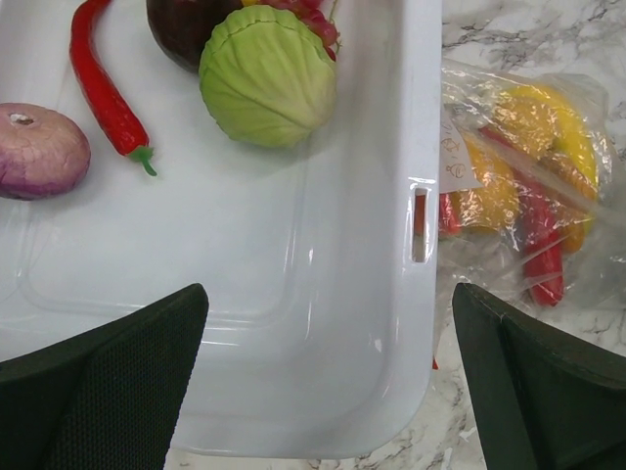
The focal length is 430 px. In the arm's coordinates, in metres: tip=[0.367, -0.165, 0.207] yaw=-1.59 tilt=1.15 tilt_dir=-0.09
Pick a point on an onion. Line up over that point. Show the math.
Onion: pixel (19, 146)
Going straight down, the gripper lands at: (299, 327)
Gap right in the picture ≈ -0.183 m
Gap up in the picture ≈ 0.107 m
Picture right, in the arm's axes = (cos(yaw), sin(yaw)) = (cos(-1.59), sin(-1.59)) = (-0.019, -1.000)
Picture up, in the arm's axes = (-sin(yaw), cos(yaw)) = (1.000, -0.019)
Move = gap right · picture right + gap up · picture up = -0.183 · (-0.019, -1.000) + 0.107 · (1.000, -0.019) = (0.110, 0.181) m
Goal = tip + move = (0.367, -0.165) + (0.110, 0.181) = (0.477, 0.016) m
Length of the move = √(0.110² + 0.181²) = 0.212 m
Lined up before the move (within 0.02 m)? 0.212 ≥ 0.02, so no
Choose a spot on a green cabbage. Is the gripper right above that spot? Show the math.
Green cabbage: pixel (267, 66)
Going straight down, the gripper lands at: (299, 327)
Gap right in the picture ≈ -0.030 m
Gap up in the picture ≈ 0.158 m
Picture right, in the arm's axes = (cos(yaw), sin(yaw)) = (cos(-1.59), sin(-1.59)) = (-0.019, -1.000)
Picture up, in the arm's axes = (-sin(yaw), cos(yaw)) = (1.000, -0.019)
Move = gap right · picture right + gap up · picture up = -0.030 · (-0.019, -1.000) + 0.158 · (1.000, -0.019) = (0.159, 0.027) m
Goal = tip + move = (0.367, -0.165) + (0.159, 0.027) = (0.526, -0.138) m
Length of the move = √(0.159² + 0.027²) = 0.161 m
Lined up (within 0.02 m)? 0.161 ≥ 0.02, so no
